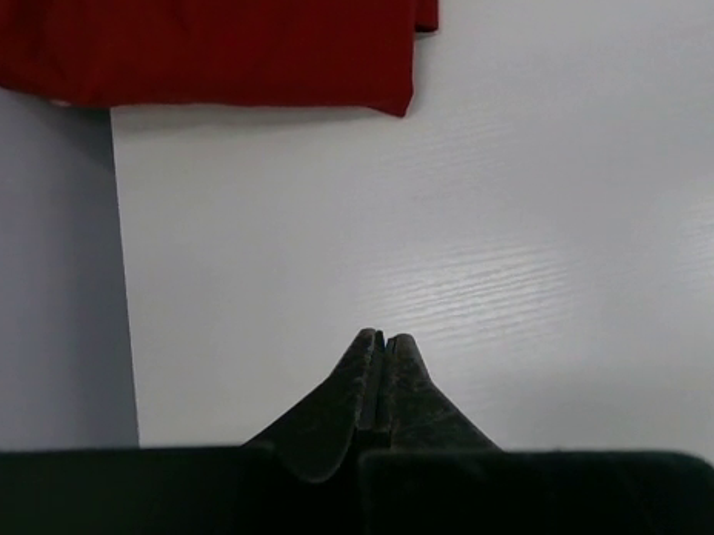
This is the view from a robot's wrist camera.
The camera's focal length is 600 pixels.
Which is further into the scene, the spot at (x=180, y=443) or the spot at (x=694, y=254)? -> the spot at (x=180, y=443)
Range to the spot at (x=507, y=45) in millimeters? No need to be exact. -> about 335 millimetres
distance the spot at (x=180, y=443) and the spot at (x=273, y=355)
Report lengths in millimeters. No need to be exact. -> about 77 millimetres
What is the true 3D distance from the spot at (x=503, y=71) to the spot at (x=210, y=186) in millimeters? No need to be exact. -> about 188 millimetres
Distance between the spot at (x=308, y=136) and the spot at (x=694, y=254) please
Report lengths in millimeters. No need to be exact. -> about 225 millimetres
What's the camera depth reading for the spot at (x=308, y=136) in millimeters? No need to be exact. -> about 364 millimetres
